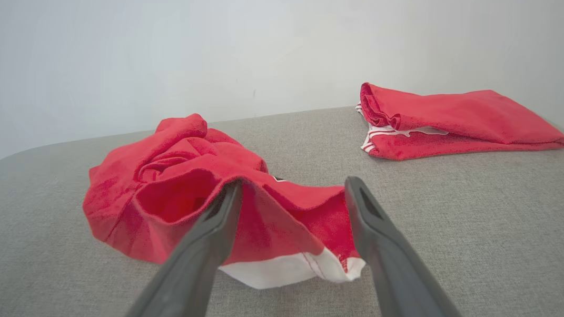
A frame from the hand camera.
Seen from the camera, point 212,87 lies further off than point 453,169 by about 38.8cm.
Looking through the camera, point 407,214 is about 21.2cm away.
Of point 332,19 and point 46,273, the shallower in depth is point 46,273.
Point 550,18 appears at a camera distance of 46.8cm.
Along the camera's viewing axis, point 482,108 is 28.9cm out.
